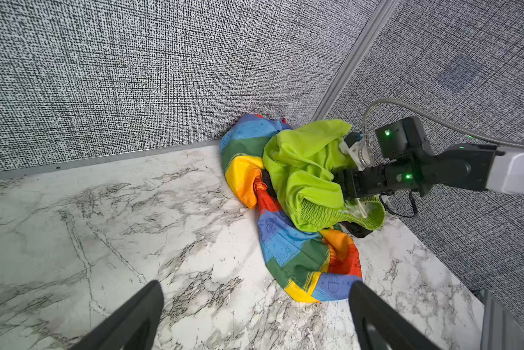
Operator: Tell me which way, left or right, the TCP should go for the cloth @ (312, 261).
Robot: Right, no doubt.
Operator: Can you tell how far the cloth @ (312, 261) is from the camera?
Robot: Its depth is about 386 mm.
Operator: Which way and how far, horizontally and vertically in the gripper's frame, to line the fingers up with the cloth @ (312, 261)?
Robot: Move 118 mm to the right and 222 mm down.
